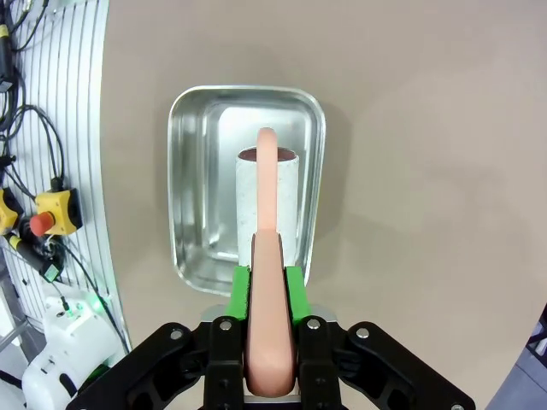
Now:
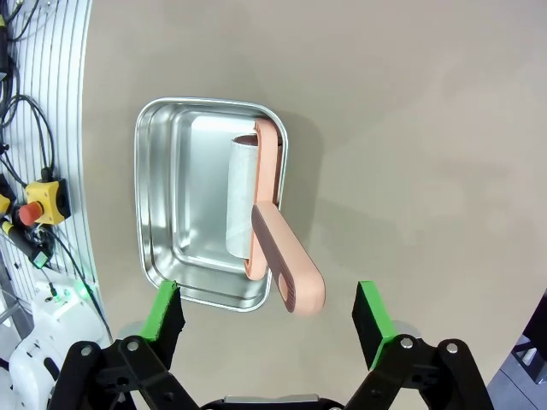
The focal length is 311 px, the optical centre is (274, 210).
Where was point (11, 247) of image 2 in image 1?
[19, 262]
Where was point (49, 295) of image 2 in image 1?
[61, 310]
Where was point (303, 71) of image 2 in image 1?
[330, 62]
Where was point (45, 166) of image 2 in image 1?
[55, 175]
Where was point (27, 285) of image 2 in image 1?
[37, 302]
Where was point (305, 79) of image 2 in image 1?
[332, 70]
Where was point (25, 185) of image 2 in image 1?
[33, 197]
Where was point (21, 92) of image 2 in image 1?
[28, 102]
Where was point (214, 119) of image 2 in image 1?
[244, 111]
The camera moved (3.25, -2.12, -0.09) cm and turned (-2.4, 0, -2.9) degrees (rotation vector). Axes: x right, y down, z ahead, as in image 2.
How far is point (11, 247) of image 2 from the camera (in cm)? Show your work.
In image 1: (19, 262)
Lens distortion: too large to triangulate
Depth ≈ 61.8 cm
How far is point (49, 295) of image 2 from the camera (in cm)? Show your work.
In image 1: (61, 310)
Lens distortion: too large to triangulate
Depth ≈ 58.0 cm
